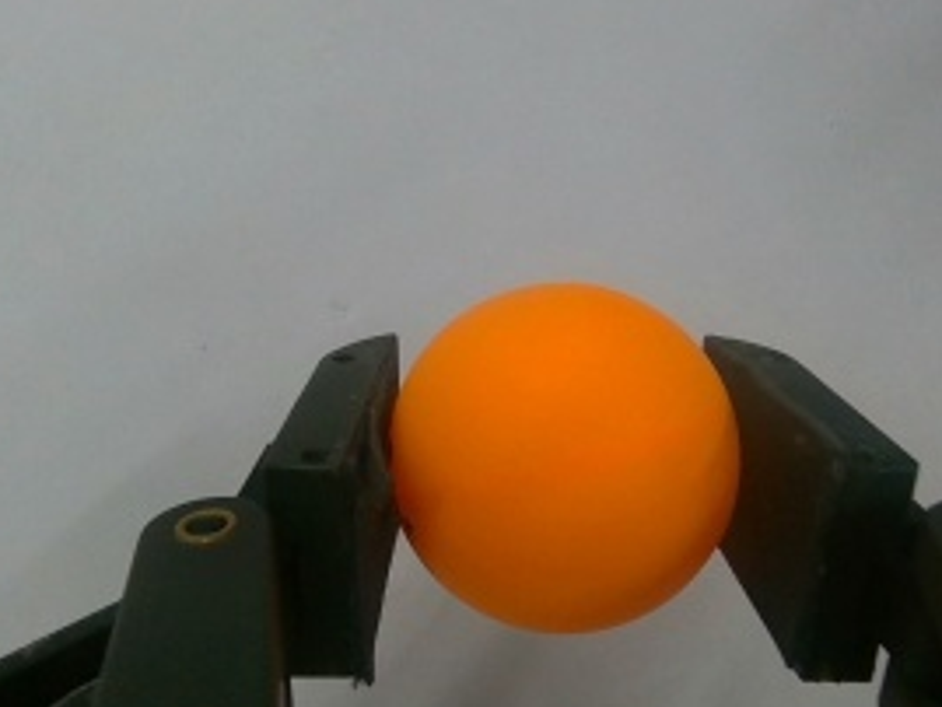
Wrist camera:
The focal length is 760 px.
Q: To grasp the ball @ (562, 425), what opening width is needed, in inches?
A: 1.6 in
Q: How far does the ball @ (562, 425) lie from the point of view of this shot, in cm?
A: About 8.2 cm.
